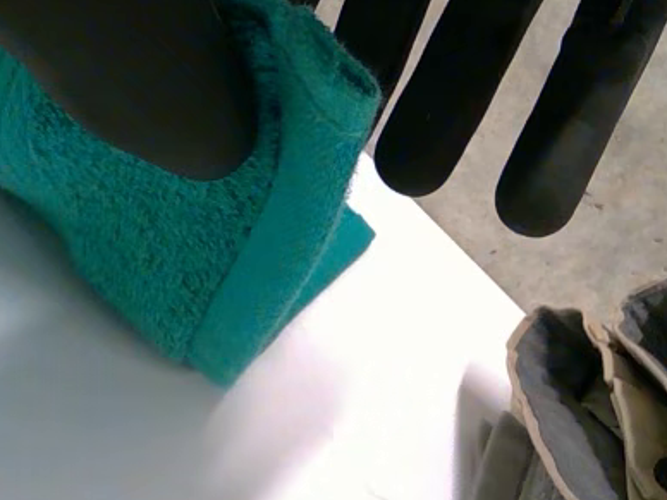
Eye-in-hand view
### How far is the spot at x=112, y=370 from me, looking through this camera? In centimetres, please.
About 21.3 cm

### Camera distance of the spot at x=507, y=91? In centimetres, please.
About 57.1 cm

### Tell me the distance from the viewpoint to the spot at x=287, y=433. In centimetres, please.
About 25.2 cm

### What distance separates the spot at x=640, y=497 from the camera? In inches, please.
About 8.9 in

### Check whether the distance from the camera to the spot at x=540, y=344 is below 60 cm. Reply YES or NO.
YES

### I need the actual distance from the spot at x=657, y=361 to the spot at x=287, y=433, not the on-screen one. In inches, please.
About 5.6 in

